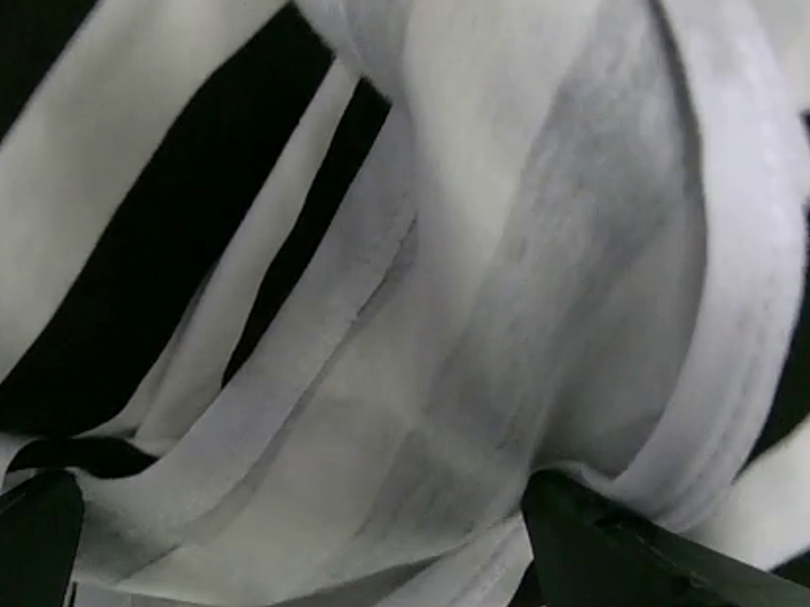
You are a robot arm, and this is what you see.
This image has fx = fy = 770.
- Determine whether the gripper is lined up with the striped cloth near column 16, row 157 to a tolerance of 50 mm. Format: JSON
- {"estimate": false}
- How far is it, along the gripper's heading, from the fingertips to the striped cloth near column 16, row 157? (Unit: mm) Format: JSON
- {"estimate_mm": 14}
